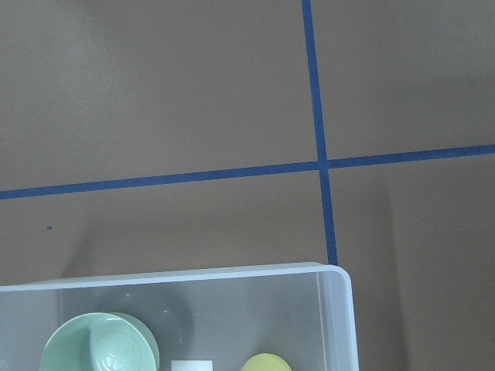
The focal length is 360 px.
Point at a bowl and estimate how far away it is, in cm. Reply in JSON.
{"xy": [97, 348], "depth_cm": 40.0}
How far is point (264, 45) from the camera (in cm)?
41.4
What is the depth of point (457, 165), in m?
0.385
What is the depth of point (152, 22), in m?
0.427
